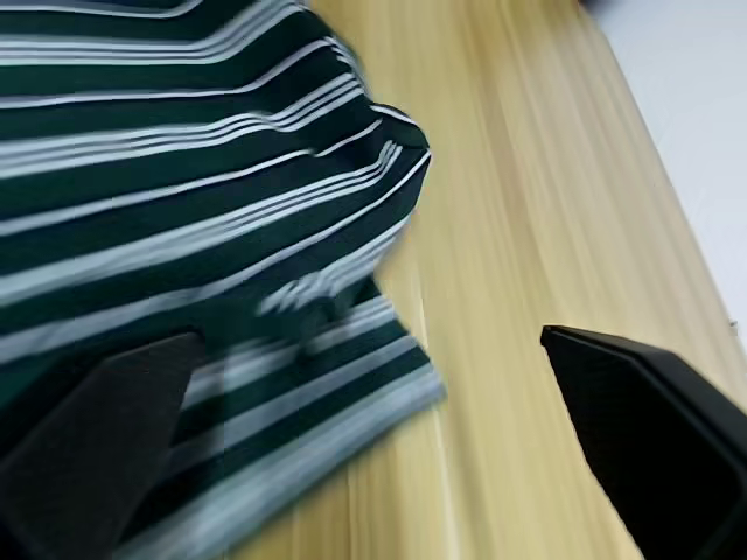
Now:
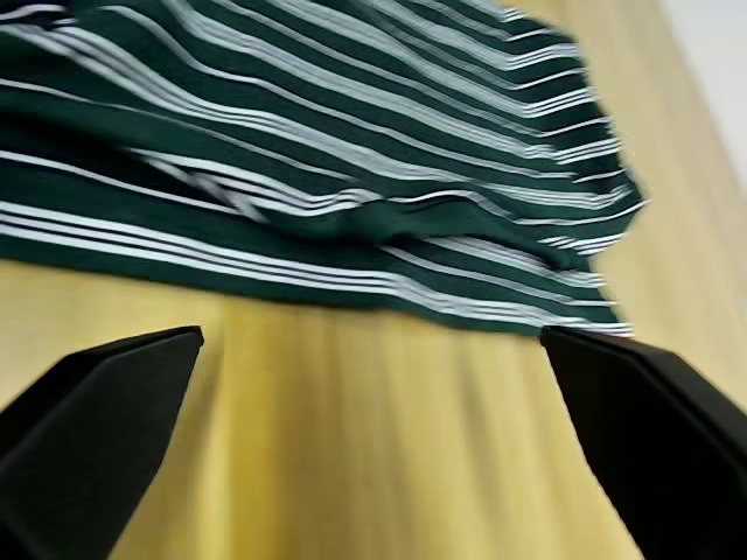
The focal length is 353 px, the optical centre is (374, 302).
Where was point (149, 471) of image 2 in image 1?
on the gripper
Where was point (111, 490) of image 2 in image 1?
on the gripper
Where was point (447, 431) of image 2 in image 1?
out of view
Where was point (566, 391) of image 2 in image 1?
on the gripper
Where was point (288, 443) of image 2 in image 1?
out of view
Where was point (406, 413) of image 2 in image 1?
out of view
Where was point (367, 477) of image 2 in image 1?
out of view
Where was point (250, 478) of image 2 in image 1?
out of view
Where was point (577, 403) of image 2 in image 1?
on the gripper
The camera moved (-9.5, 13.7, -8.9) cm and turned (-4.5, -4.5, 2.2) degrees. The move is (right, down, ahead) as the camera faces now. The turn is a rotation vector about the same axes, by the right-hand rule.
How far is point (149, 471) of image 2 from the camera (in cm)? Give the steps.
In image 1: it moves with the camera, so can't triangulate
Depth by eye ≈ 7.5 cm
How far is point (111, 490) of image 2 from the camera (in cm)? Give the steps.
In image 1: it moves with the camera, so can't triangulate
Depth by eye ≈ 6.3 cm
